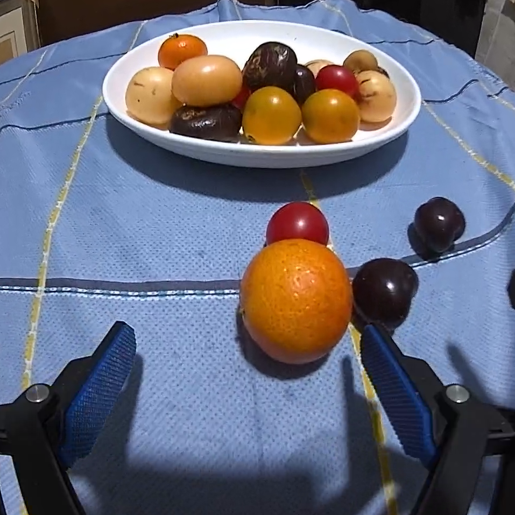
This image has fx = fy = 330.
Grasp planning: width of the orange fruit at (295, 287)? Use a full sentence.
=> The estimated width of the orange fruit at (295, 287) is 4.0 centimeters.
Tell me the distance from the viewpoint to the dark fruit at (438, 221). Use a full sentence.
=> The dark fruit at (438, 221) sits 15.5 centimeters from the camera.
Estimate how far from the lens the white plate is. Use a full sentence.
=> The white plate sits 30.8 centimeters from the camera.
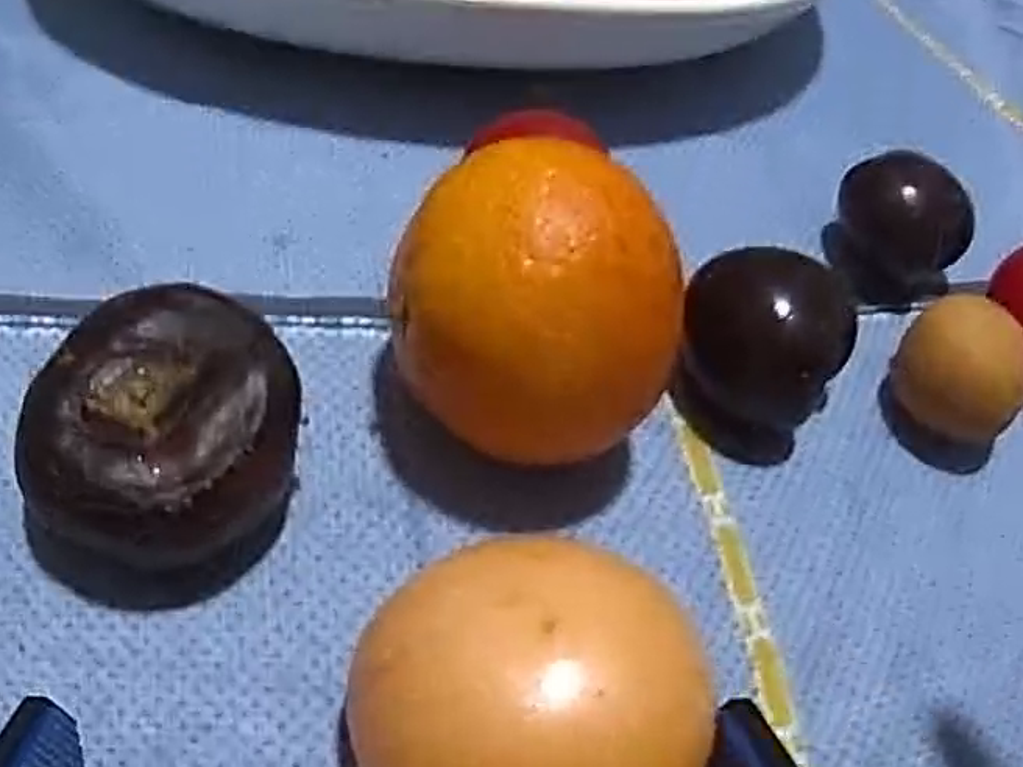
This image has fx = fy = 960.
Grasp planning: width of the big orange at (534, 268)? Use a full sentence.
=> The estimated width of the big orange at (534, 268) is 4.1 centimeters.
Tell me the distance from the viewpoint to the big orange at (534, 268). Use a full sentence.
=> The big orange at (534, 268) sits 12.0 centimeters from the camera.
